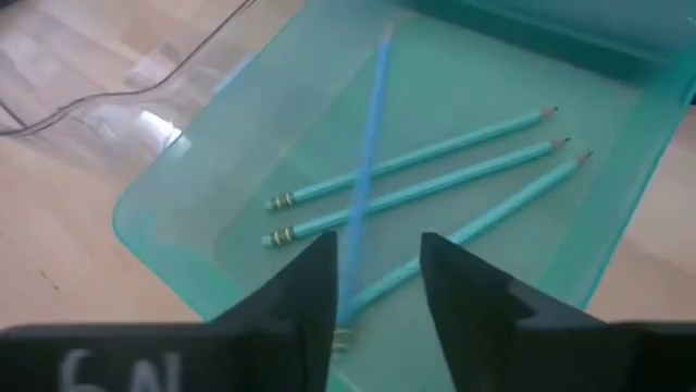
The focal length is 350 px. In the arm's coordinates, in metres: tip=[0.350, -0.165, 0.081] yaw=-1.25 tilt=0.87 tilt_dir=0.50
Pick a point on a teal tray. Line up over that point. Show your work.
Teal tray: pixel (174, 245)
Spot straight below the gripper: (402, 309)
Error right in the picture ~ -0.146 m
Error up in the picture ~ 0.044 m
Picture right, in the arm's axes = (cos(yaw), sin(yaw)) = (cos(-1.25), sin(-1.25)) = (0.315, -0.949)
Picture up, in the arm's axes = (-sin(yaw), cos(yaw)) = (0.949, 0.315)
Move = error right * picture right + error up * picture up = -0.146 * (0.315, -0.949) + 0.044 * (0.949, 0.315) = (-0.004, 0.152) m
Target = tip + move = (0.350, -0.165) + (-0.004, 0.152) = (0.346, -0.013) m
Length of the move = sqrt((-0.004)**2 + 0.152**2) = 0.152 m
Lined up before the move (within 0.02 m)? 0.152 >= 0.02, so no
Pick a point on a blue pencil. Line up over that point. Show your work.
Blue pencil: pixel (365, 184)
Spot straight below the gripper: (402, 309)
Error right in the picture ~ -0.019 m
Error up in the picture ~ 0.077 m
Picture right, in the arm's axes = (cos(yaw), sin(yaw)) = (cos(-1.25), sin(-1.25)) = (0.315, -0.949)
Picture up, in the arm's axes = (-sin(yaw), cos(yaw)) = (0.949, 0.315)
Move = error right * picture right + error up * picture up = -0.019 * (0.315, -0.949) + 0.077 * (0.949, 0.315) = (0.067, 0.042) m
Target = tip + move = (0.350, -0.165) + (0.067, 0.042) = (0.417, -0.123) m
Length of the move = sqrt(0.067**2 + 0.042**2) = 0.079 m
Lined up before the move (within 0.02 m)? 0.079 >= 0.02, so no
